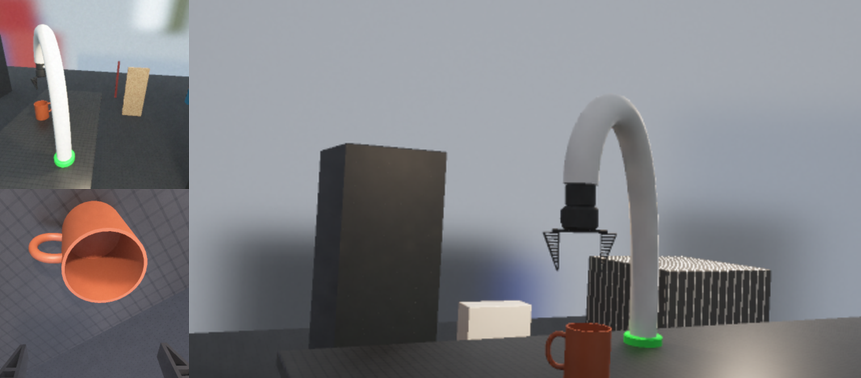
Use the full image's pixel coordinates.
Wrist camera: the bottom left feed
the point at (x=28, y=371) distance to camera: 176.1 centimetres.
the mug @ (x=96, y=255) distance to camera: 31.1 centimetres.
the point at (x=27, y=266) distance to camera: 31.2 centimetres.
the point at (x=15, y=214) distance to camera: 26.8 centimetres.
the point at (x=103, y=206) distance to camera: 25.7 centimetres.
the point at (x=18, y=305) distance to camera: 34.8 centimetres.
